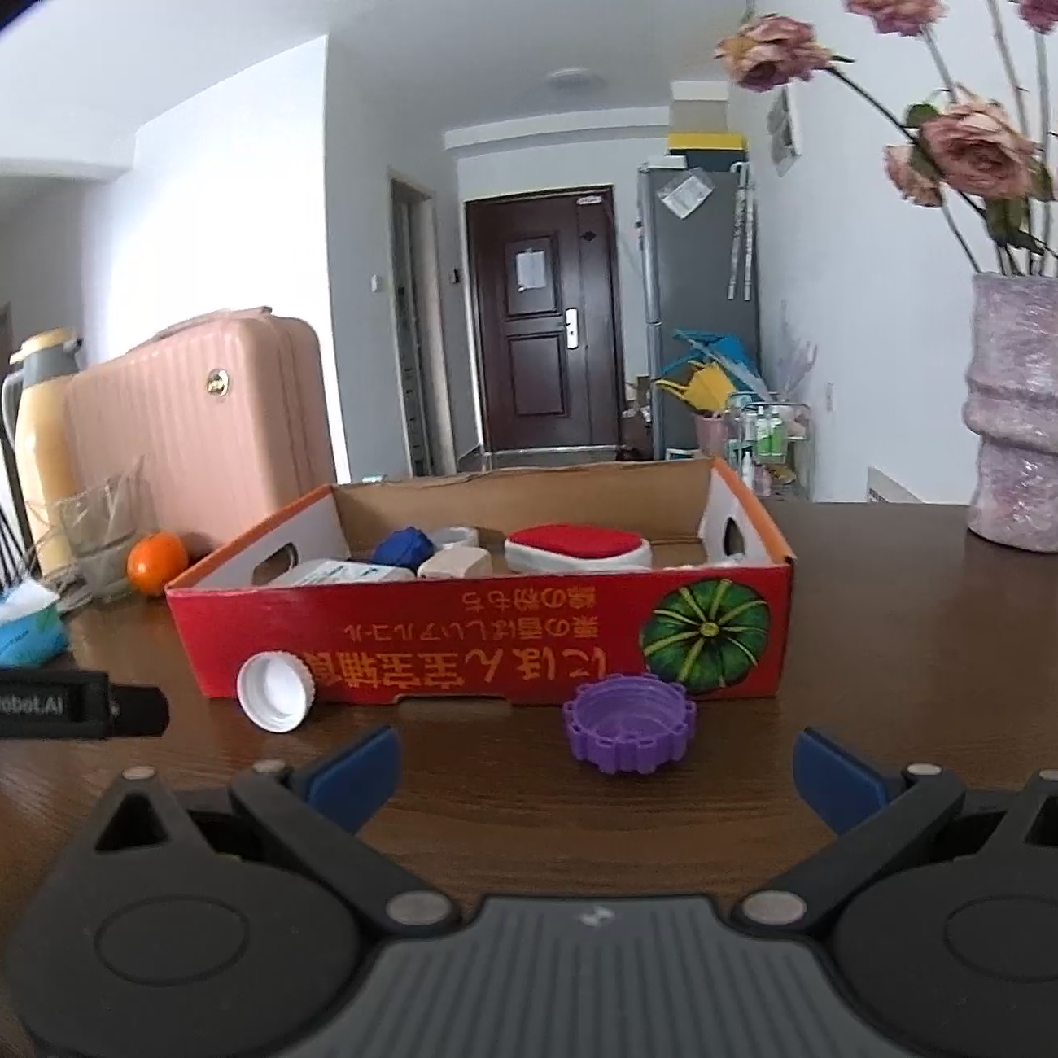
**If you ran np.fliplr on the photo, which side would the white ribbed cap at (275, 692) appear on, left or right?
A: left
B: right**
B

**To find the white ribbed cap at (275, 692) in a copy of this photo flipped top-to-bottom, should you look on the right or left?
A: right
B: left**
B

